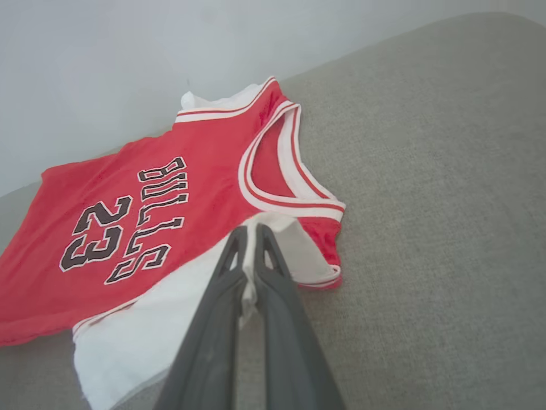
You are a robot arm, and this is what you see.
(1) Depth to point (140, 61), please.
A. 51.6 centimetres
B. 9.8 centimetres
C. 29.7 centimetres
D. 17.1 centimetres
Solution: A
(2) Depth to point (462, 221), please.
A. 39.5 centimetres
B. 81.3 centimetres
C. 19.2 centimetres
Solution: C
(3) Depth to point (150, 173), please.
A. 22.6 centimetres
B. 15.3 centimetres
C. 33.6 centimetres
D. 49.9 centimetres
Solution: C
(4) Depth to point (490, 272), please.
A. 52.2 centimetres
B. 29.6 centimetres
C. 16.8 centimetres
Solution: C
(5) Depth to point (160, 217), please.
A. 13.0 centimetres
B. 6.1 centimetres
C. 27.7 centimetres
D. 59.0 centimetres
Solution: C
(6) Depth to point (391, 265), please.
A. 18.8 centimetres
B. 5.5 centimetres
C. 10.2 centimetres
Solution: A
